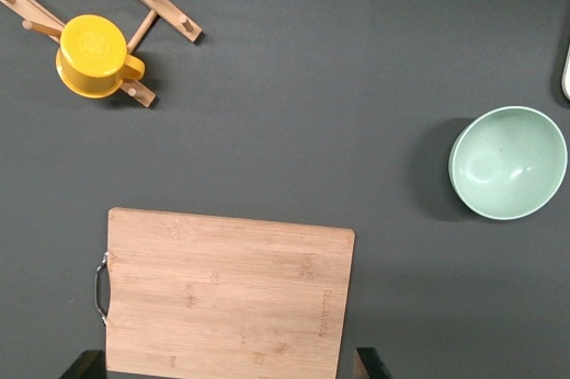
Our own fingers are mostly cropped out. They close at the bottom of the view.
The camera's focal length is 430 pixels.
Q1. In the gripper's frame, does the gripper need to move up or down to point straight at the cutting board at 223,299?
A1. down

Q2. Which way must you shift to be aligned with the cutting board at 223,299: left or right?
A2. left

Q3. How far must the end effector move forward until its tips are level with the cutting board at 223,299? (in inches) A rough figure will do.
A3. 16

